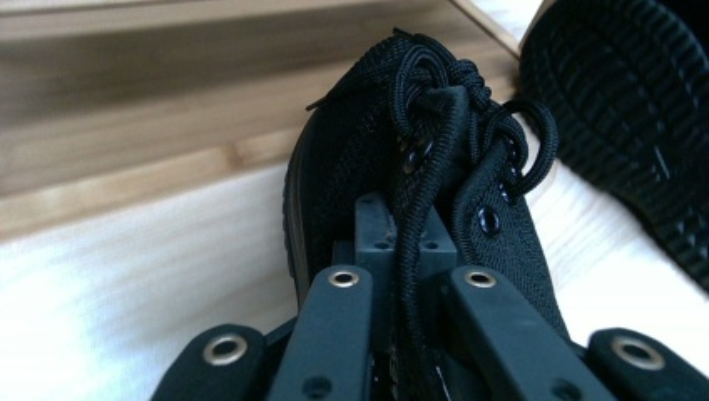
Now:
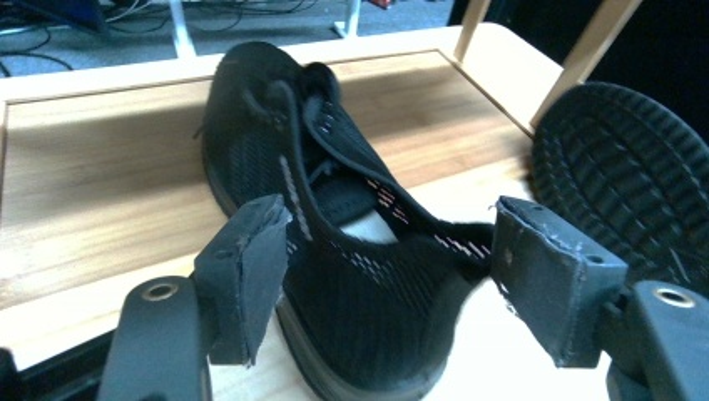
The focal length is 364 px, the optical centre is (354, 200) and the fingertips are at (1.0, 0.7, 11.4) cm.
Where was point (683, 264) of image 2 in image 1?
[665, 161]
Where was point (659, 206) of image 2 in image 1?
[645, 105]
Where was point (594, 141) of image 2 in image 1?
[582, 46]
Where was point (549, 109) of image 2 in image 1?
[537, 22]
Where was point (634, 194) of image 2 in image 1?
[620, 96]
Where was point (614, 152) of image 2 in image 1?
[602, 56]
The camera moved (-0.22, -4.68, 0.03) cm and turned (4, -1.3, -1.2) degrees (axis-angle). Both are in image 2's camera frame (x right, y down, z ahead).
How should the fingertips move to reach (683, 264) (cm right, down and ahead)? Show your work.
In image 1: (665, 161)
Lens distortion: small
Corrected for the turn = (665, 161) rotated by (-4, 1.3, 1.2) degrees = (679, 193)
Shift in y = 193 − 264 = -71 px
Pixels from centre = 193 − 200 = -7 px
Depth = (focal length × move down − pixels from centre × move ahead) ÷ shift = (364 × (-4.68) − (-7) × 0.03) ÷ (-71) = (-1703.52 − (-0.21)) ÷ (-71) = -1703.31 ÷ (-71) = 24.0 cm
Right of the camera ≈ 21.9 cm
Down from the camera ≈ 4.2 cm
From the fingertips = (right, down, depth) − fingertips = (21.9, 4.2, 24.0) − (1.0, 0.7, 11.4) = (20.9, 3.5, 12.6) cm
Between the fingers? no
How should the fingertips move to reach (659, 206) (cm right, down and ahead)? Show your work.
In image 1: (645, 105)
Lens distortion: small
Corrected for the turn = (645, 105) rotated by (-4, 1.3, 1.2) degrees = (656, 136)
Shift in y = 136 − 206 = -70 px
Pixels from centre = 136 − 200 = -64 px
Depth = (focal length × move down − pixels from centre × move ahead) ÷ shift = (364 × (-4.68) − (-64) × 0.03) ÷ (-70) = (-1703.52 − (-1.92)) ÷ (-70) = -1701.6 ÷ (-70) = 24.3 cm
Right of the camera ≈ 20.6 cm
Down from the camera ≈ 0.4 cm
From the fingertips = (right, down, depth) − fingertips = (20.6, 0.4, 24.3) − (1.0, 0.7, 11.4) = (19.6, -0.3, 12.9) cm
Between the fingers? no
